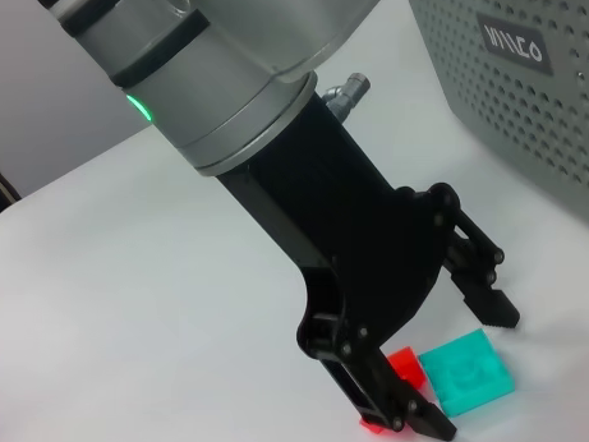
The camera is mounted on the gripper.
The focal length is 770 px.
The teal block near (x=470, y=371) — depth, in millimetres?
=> 340
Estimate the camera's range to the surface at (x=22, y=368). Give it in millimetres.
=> 508
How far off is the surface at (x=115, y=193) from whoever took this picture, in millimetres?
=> 651
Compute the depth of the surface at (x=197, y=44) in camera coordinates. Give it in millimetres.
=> 218
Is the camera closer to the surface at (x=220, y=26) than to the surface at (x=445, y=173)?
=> Yep.
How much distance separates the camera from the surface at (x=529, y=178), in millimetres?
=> 417
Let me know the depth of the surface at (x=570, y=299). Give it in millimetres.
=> 359
